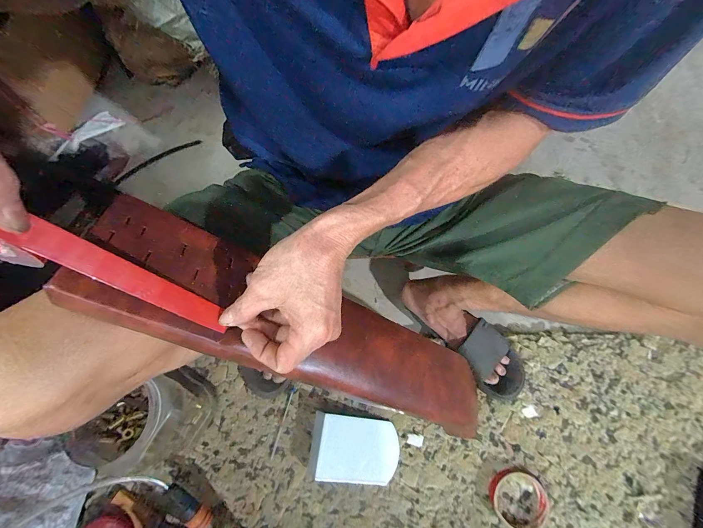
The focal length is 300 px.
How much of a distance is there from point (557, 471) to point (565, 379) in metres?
0.157

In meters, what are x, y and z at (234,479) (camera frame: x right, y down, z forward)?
(-0.197, 0.363, 0.513)

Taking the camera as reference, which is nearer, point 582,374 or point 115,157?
point 582,374

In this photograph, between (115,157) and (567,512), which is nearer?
(567,512)

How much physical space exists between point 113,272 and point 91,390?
0.377 ft

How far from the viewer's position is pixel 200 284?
0.275 m

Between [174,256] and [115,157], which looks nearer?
[174,256]

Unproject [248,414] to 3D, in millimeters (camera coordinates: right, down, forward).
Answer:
(-187, 272, 549)

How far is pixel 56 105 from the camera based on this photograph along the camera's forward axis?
2.575ft

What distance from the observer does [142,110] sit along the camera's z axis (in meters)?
0.840

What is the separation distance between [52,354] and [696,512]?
91.8 cm

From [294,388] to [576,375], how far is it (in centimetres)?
53.7

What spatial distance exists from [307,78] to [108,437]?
542 mm

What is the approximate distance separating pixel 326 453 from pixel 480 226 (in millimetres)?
423

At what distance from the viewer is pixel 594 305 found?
15.15 inches

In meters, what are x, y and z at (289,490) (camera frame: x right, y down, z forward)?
(-0.103, 0.378, 0.509)

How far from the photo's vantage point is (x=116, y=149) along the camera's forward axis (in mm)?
796

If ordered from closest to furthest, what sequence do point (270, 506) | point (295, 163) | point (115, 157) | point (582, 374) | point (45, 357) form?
1. point (45, 357)
2. point (295, 163)
3. point (270, 506)
4. point (582, 374)
5. point (115, 157)

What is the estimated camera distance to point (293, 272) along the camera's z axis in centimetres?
23.0

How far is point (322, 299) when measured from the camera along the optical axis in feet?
0.773

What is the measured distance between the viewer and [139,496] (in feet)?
1.608

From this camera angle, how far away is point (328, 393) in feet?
1.843

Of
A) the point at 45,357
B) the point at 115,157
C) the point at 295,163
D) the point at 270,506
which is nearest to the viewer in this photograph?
the point at 45,357
